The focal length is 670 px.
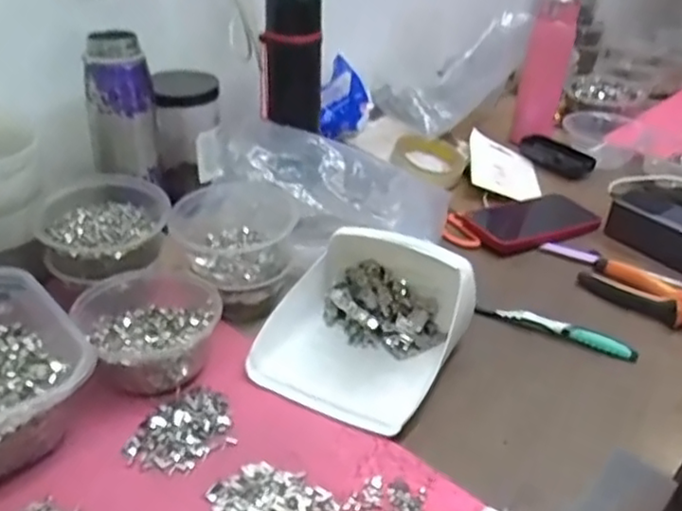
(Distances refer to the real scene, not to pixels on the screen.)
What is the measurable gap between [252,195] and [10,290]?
25.1 cm

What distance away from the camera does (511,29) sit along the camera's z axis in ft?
3.297

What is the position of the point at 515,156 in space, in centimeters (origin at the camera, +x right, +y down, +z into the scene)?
(25.0, -14.2, 95.9)

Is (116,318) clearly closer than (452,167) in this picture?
Yes

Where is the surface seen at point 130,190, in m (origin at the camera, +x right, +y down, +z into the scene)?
(-0.204, -0.063, 0.656)

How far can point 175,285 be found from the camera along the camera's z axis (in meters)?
0.607

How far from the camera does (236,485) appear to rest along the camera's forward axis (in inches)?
18.26

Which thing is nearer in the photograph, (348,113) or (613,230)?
(613,230)

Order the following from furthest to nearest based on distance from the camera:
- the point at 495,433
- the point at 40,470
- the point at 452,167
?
the point at 452,167
the point at 495,433
the point at 40,470

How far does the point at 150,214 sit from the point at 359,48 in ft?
4.056

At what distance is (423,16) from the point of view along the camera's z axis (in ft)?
5.042

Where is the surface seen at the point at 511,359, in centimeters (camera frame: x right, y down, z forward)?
(15.4, 9.4, 60.6)

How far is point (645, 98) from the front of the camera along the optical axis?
46.14 inches

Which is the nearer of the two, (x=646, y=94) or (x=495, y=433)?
(x=495, y=433)

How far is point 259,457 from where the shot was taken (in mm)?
492

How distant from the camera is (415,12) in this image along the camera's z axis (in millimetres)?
1548

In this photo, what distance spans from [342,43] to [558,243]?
1215 millimetres

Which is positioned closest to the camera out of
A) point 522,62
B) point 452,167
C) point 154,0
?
point 154,0

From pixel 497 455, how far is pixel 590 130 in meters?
0.719

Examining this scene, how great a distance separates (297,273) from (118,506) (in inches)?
11.86

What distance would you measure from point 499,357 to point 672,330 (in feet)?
0.605

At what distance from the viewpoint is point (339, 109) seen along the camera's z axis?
0.907 m

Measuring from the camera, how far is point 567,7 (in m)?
0.955
